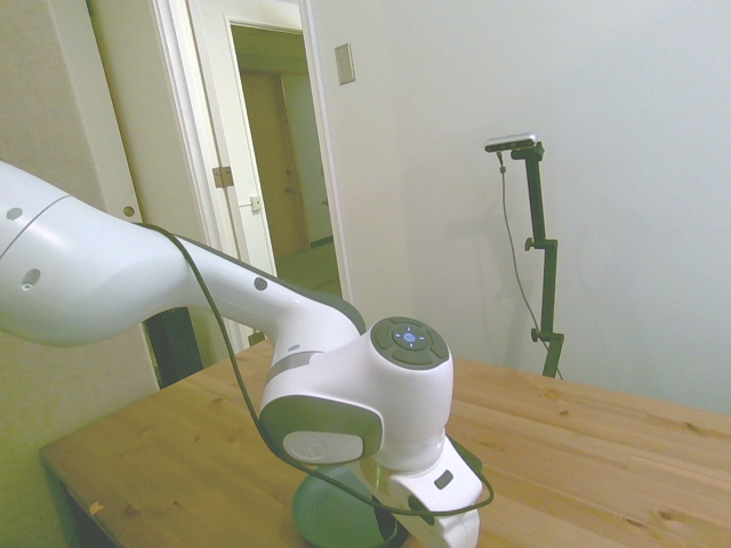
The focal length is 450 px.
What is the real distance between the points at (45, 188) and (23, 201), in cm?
2.3
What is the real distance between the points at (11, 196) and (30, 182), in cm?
2.2
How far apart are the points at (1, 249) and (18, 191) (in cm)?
4.4
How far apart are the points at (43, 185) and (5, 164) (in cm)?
2.8
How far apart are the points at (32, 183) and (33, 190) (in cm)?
0.9
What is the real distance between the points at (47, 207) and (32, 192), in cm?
1.4
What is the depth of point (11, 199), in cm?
30.1
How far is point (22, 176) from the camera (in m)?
0.32
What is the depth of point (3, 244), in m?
0.29
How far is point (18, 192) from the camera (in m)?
0.31
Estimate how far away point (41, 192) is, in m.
0.32
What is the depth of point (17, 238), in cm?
29.8
